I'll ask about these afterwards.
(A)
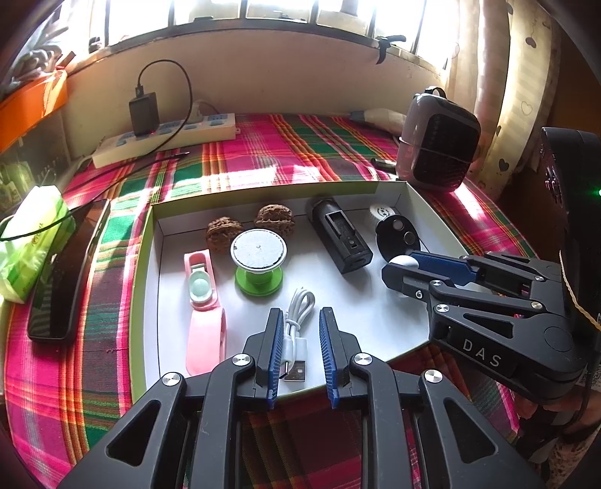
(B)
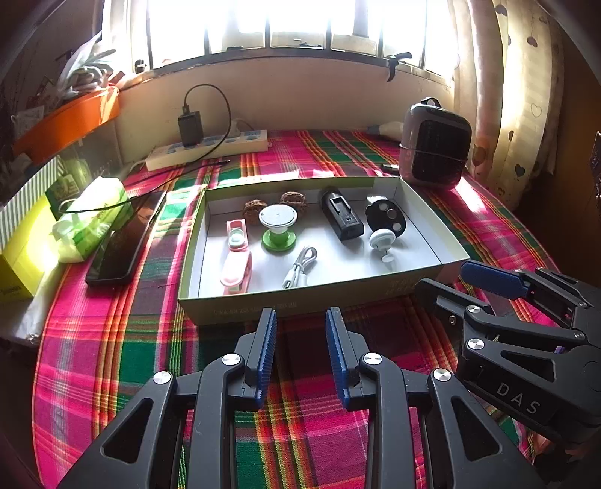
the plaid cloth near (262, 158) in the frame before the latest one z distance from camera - 27 cm
